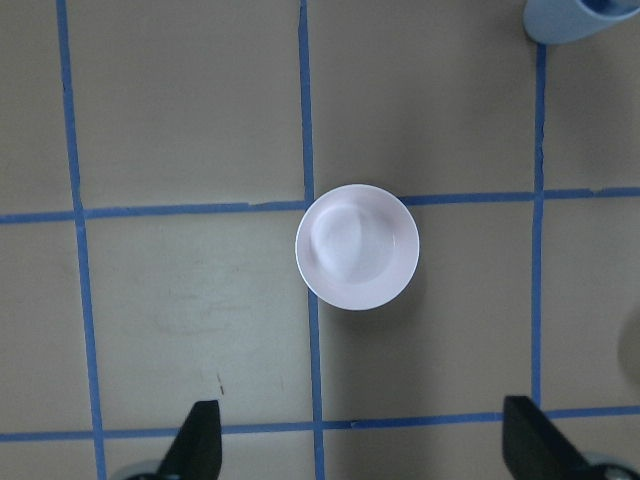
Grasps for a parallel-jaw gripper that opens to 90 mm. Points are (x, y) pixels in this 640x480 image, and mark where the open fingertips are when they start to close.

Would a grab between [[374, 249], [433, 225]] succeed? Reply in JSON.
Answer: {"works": true}

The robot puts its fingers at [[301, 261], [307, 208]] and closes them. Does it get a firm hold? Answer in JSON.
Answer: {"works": false, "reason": "too_narrow"}

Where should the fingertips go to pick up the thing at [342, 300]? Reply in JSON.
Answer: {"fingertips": [[371, 231], [410, 202]]}

